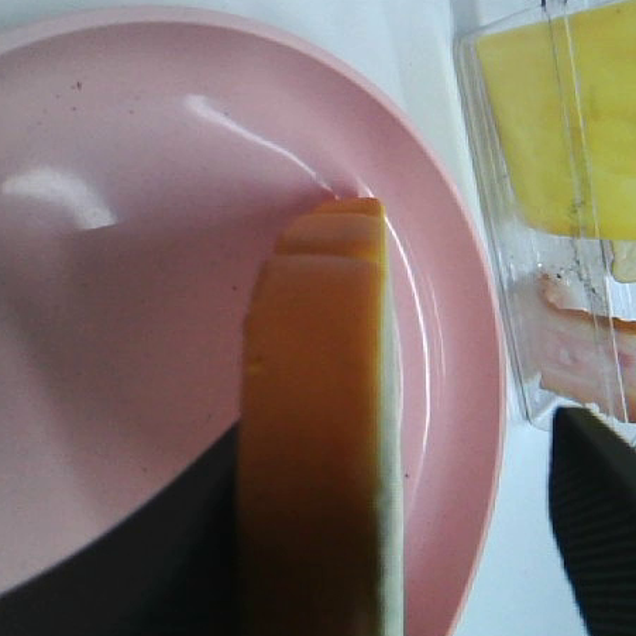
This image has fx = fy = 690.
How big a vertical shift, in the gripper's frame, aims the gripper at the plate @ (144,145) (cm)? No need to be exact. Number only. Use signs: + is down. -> -4
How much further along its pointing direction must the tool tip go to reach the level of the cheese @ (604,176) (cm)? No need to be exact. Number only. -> 14
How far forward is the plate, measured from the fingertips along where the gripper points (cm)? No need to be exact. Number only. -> 7
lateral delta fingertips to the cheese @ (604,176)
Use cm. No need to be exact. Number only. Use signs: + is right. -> 7
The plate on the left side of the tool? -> Yep.
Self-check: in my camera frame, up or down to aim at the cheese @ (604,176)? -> up
